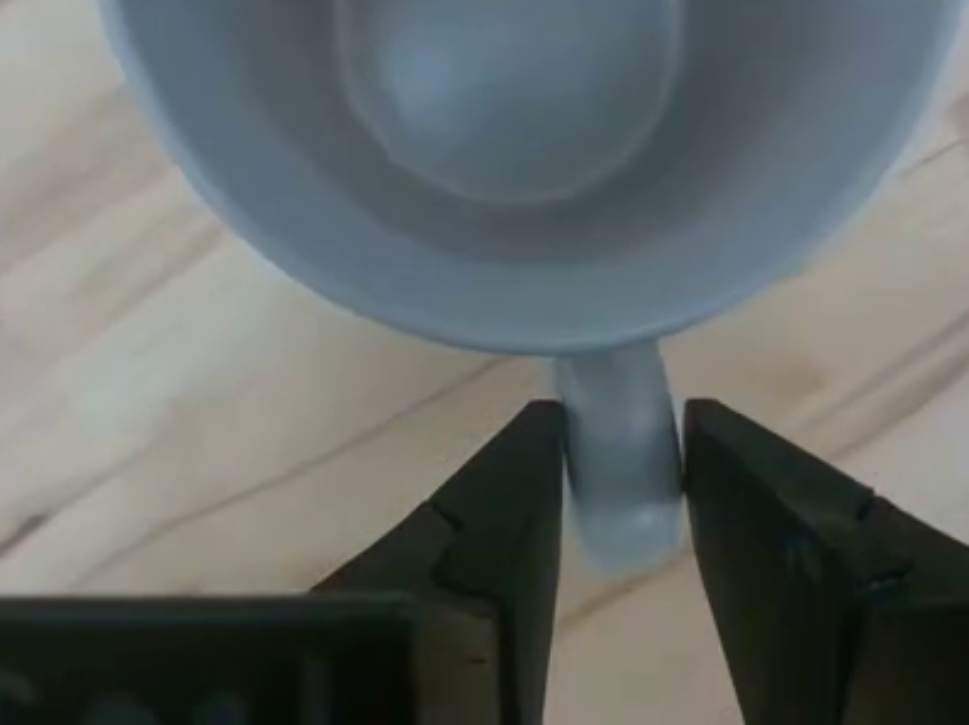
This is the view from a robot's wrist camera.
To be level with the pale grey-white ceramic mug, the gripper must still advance 7 cm.
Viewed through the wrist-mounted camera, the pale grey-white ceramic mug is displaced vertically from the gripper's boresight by 4 cm up.
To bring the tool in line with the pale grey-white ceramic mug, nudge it left.
